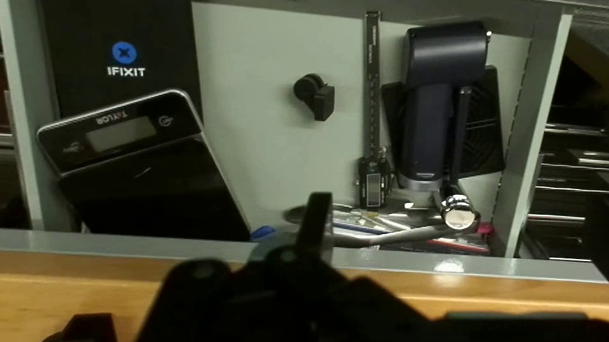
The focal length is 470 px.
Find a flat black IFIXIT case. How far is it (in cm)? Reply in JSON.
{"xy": [111, 2], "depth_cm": 43.4}
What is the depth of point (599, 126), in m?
1.02
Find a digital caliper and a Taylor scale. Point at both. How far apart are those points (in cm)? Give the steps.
Digital caliper: at (373, 83), depth ≈ 50.5 cm
Taylor scale: at (151, 180), depth ≈ 48.8 cm
Difference in the image plane ≈ 25.1 cm
Depth difference = 50.5 − 48.8 = 1.7 cm
Distance = √(difference in the image plane² + depth difference²) = √(25.1² + 1.7²) = 25.2 cm
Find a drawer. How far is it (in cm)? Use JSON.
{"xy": [539, 128], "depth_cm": 48.3}
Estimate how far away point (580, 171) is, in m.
0.75
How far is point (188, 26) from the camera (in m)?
0.46
